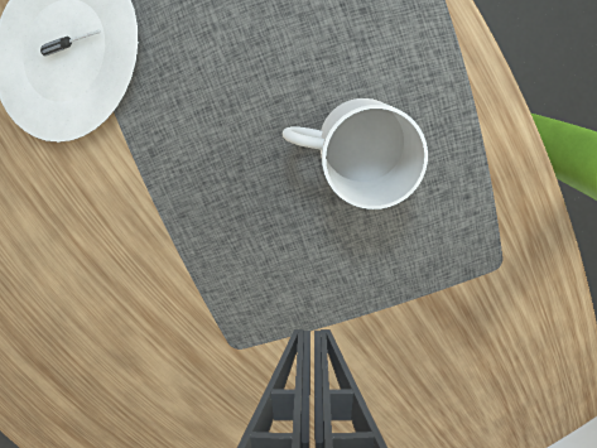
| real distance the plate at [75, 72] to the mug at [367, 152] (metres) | 0.336 |
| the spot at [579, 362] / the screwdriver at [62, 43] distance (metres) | 0.868 |
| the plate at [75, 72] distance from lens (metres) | 0.370 |
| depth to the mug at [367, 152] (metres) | 0.400 |
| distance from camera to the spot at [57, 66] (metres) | 0.366 |
